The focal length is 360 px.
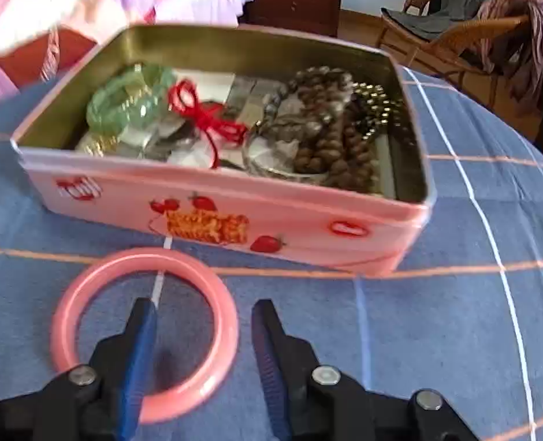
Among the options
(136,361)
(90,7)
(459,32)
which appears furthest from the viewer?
(459,32)

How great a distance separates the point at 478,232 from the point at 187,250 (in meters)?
0.165

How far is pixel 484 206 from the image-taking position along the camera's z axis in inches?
7.76

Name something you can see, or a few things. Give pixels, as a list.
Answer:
- green bracelet [128,98]
- red cord [203,112]
- smooth pink ring-shaped bangle [225,328]

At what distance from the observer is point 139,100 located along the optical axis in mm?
191

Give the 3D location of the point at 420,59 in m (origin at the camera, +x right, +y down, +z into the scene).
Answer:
(0.612, -0.609, 1.196)

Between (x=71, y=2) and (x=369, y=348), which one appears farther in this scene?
(x=71, y=2)

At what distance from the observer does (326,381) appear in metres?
0.079

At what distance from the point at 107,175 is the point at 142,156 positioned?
30 mm

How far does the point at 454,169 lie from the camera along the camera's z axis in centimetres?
21.6

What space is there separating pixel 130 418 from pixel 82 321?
0.268 feet

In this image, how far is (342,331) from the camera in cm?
14.4

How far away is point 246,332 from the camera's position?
140 mm

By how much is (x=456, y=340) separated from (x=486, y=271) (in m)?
0.049

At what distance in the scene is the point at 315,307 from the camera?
15.0cm

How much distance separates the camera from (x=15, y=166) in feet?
0.594

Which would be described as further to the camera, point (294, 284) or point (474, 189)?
point (474, 189)

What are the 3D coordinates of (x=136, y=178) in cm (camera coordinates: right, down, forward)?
(-5.5, -1.8, 13.6)
